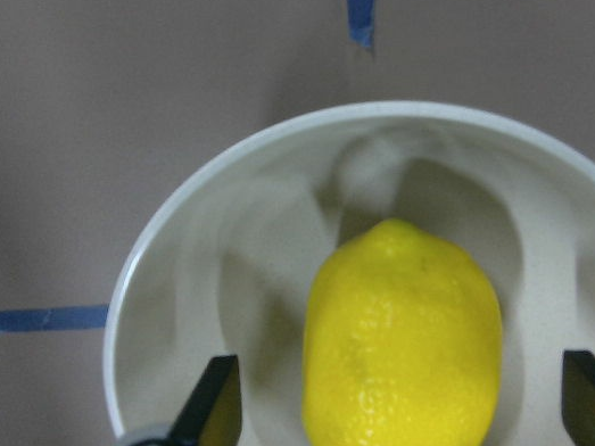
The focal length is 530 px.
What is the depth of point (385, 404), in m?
0.145
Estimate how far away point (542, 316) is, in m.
0.202
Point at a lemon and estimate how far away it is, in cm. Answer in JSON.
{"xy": [403, 345], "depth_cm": 14.5}
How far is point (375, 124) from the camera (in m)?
0.185
